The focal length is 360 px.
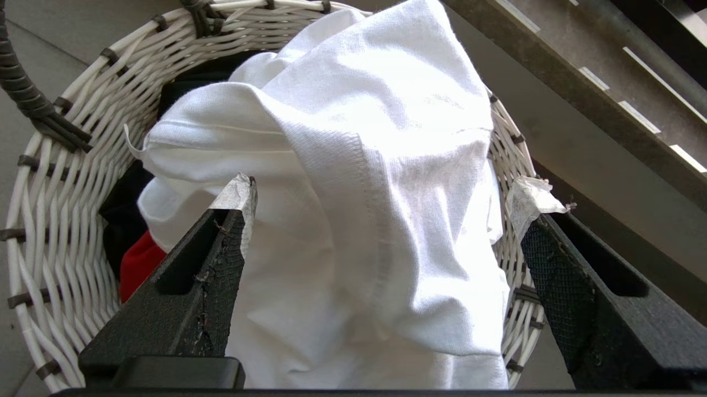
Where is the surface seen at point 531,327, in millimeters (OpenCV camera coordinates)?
(146, 107, 299)

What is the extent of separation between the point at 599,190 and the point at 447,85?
641 mm

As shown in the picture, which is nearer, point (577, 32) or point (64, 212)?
point (64, 212)

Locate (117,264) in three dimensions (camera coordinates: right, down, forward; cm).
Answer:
(-18.4, 5.1, 27.7)

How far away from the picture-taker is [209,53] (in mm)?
277

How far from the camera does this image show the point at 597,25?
45.8 centimetres

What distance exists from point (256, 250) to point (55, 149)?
0.521 feet

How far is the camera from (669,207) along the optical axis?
2.036ft

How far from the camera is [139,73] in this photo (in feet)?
0.821

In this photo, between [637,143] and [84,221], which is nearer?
[84,221]

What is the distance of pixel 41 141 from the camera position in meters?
0.218

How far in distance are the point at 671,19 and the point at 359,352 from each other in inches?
20.45

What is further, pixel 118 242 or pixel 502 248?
pixel 502 248

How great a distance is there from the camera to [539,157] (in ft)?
2.159

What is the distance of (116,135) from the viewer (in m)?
0.262

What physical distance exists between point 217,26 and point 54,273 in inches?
7.79

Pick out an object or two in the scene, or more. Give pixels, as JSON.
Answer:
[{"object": "bunched white T-shirt", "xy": [365, 182]}]

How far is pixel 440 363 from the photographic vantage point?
19.9 centimetres
